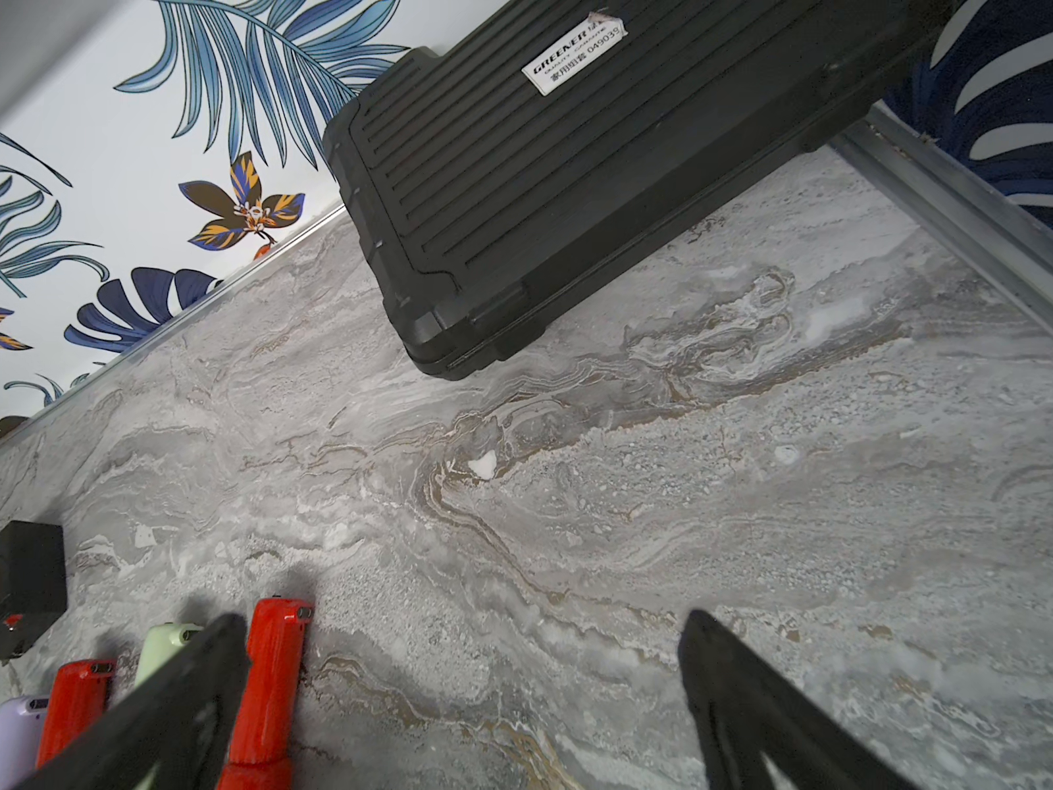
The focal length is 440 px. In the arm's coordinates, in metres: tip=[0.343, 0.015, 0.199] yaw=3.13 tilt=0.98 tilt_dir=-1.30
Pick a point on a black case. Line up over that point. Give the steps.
Black case: pixel (510, 193)
Spot straight below the gripper: (597, 628)
Error right in the image ≈ -0.015 m
Error up in the image ≈ 0.237 m
Image right, in the arm's axes = (cos(yaw), sin(yaw)) = (cos(3.13), sin(3.13)) = (-1.000, 0.012)
Image up, in the arm's axes = (-sin(yaw), cos(yaw)) = (-0.012, -1.000)
Move = error right × image right + error up × image up = -0.015 × (-1.000, 0.012) + 0.237 × (-0.012, -1.000) = (0.012, -0.237) m
Target = tip + move = (0.343, 0.015) + (0.012, -0.237) = (0.355, -0.222) m
Length of the move = √(0.012² + (-0.237)²) = 0.237 m
Already lined up (within 0.02 m)? 0.237 ≥ 0.02, so no
